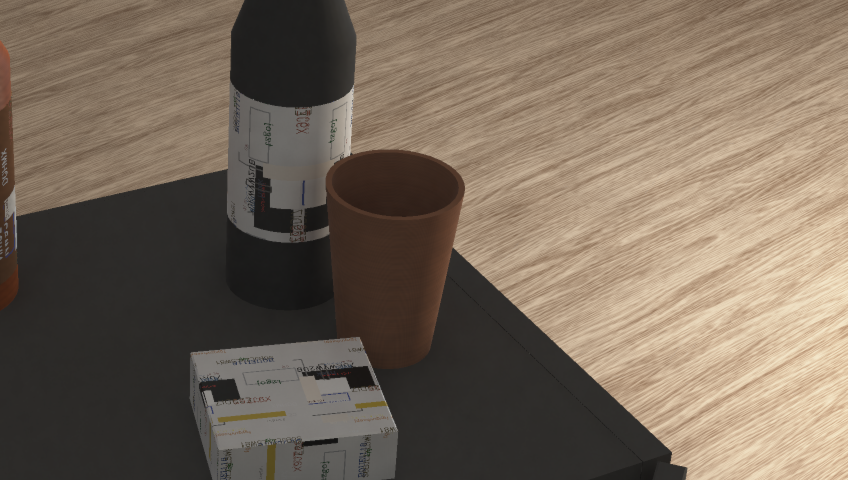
Q1. distance from camera to the spot at column 339, row 124?
A: 58.2 cm B: 101.5 cm C: 33.3 cm
A1. B: 101.5 cm

Q2. Estimate depth: the spot at column 798, row 452.
A: 181.1 cm B: 91.5 cm
A2. A: 181.1 cm

Q3. what is distance of the cup at column 390, row 250 to the camera
A: 275.5 cm B: 97.5 cm C: 163.9 cm
A3. B: 97.5 cm

Q4. How far off is the box at column 293, row 412 from whoever took this picture?
A: 327.7 cm B: 93.9 cm C: 216.0 cm D: 142.4 cm
A4. B: 93.9 cm

